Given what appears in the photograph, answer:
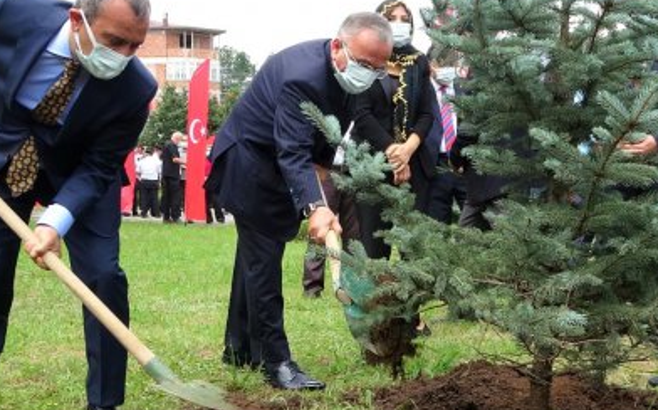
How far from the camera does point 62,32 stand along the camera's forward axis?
4057 mm

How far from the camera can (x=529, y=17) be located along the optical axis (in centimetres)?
306

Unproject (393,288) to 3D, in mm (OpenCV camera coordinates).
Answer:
(201, 258, 3207)

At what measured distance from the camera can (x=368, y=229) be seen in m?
6.43

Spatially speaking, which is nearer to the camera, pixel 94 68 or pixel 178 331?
pixel 94 68

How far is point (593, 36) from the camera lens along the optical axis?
3.03 m

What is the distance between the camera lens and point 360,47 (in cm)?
467

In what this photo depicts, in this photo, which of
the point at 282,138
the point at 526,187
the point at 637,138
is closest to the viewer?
the point at 637,138

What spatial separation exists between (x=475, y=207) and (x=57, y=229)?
144 inches

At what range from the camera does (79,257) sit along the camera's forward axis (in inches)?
170

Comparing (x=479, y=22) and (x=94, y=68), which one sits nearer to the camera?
(x=479, y=22)

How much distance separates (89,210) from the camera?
14.1ft

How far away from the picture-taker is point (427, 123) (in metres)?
6.64

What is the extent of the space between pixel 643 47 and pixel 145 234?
16.5 metres

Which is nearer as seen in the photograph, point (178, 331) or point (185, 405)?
point (185, 405)

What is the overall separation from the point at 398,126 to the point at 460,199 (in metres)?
1.34

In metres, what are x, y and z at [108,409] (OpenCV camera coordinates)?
(-0.90, 0.84, 4.35)

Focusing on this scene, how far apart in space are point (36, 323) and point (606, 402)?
4.50 metres

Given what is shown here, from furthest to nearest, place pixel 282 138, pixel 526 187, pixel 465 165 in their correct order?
pixel 465 165 → pixel 282 138 → pixel 526 187

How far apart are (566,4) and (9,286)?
98.5 inches

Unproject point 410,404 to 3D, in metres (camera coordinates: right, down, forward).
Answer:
(0.34, 0.84, 4.33)

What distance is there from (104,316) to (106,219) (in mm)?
581

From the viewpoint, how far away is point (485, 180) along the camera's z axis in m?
6.63
